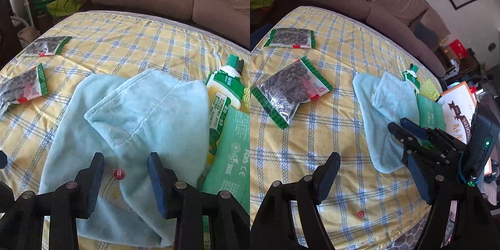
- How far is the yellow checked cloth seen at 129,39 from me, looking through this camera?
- 0.229 metres
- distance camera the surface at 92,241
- 0.092 metres
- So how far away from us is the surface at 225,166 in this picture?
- 0.095 metres
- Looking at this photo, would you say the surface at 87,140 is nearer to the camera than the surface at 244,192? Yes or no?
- No
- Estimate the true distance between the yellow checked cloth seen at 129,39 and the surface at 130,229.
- 0.260 metres
